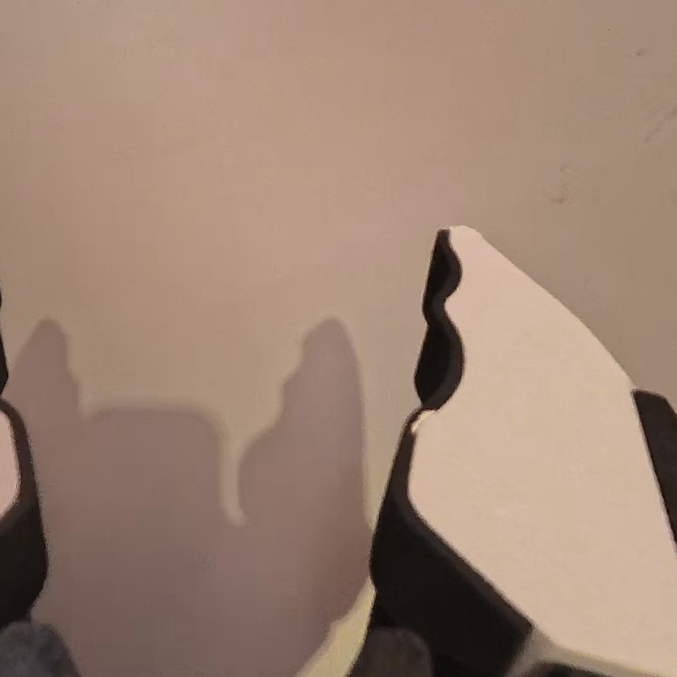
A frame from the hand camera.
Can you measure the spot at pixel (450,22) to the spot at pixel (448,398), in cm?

23.3 cm

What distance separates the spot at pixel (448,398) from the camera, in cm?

9.2 cm

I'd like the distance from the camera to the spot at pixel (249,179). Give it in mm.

253 mm

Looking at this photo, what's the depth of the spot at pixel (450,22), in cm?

28.1 cm

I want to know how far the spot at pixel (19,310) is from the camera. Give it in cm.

23.1 cm

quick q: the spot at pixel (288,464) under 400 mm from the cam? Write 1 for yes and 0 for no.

1

